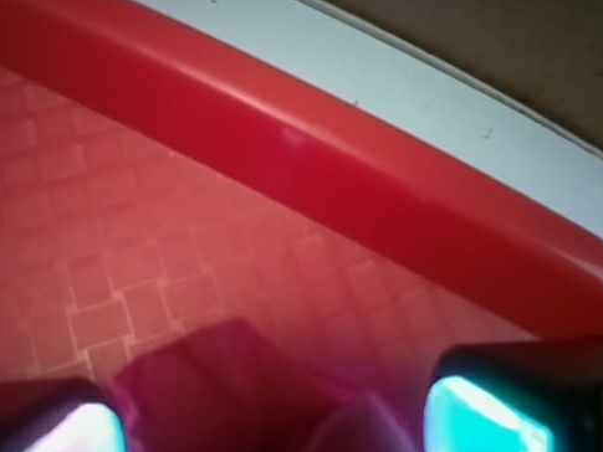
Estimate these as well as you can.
Q1. What's the range from the camera to the surface at <556, 134>?
A1. 12.2 cm

Q2. in the picture how much farther away the surface at <542, 117> is than the surface at <60, 334>
A2. 3.5 cm

Q3. distance camera the surface at <97, 122>
A3. 10.3 cm

Q4. Please tell me the depth of the surface at <566, 42> as seen from the camera.
A4. 10.0 cm

